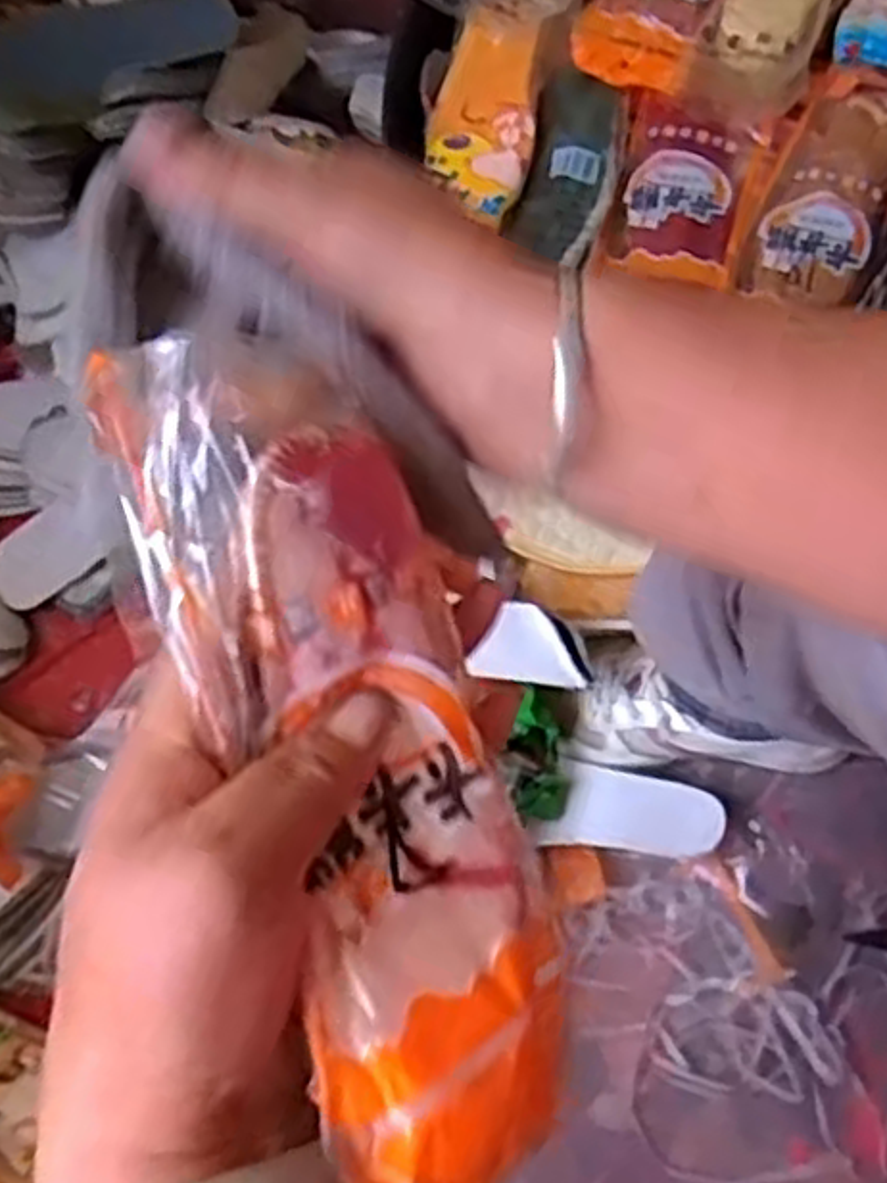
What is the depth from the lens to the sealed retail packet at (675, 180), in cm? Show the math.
Edge pixels: (707, 107), (660, 277)
Physical size parallel to the image plane ≈ 10.8 cm
Size in pixels = √((707 − 660)² + (277 − 107)²) = 176 px
Focal length ≈ 1180 px
Depth = focal length × physical size / size in pixels = 1180 × 10.8 / 176 = 72.4 cm
